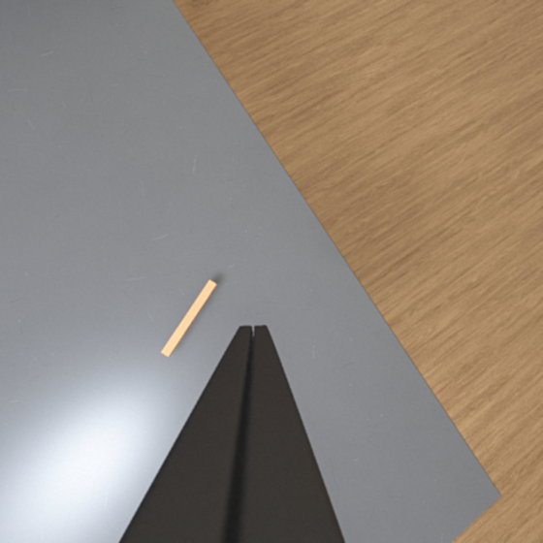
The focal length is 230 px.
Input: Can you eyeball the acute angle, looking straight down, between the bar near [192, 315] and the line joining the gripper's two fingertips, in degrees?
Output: 56°
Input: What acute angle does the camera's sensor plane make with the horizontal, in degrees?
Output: 7°
